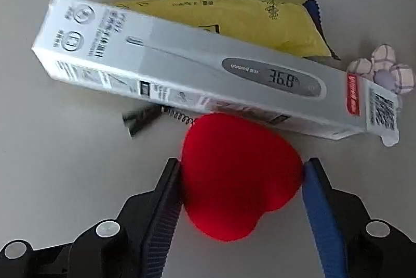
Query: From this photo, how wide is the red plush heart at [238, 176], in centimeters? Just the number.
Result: 4.3
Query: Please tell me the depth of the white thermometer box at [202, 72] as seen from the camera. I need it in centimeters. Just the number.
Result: 12.0
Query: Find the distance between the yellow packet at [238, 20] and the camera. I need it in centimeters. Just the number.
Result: 15.7
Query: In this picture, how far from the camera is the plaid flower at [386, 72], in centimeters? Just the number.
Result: 16.5
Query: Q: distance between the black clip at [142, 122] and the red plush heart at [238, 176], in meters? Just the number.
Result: 0.056
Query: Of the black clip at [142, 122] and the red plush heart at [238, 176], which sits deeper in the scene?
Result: black clip
